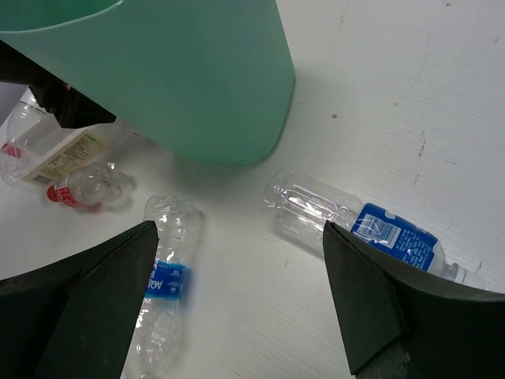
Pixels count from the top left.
State the lateral offset of the blue label at (384, 230) with respect to the gripper tips.
a: 123 mm right b: 123 mm left
a
Is the white cap at (467, 278) inside 110 mm of the manipulator's finger tips?
a: No b: Yes
a
sideways move needed to align with the bottle at (301, 203)?
a: 63 mm right b: 63 mm left
a
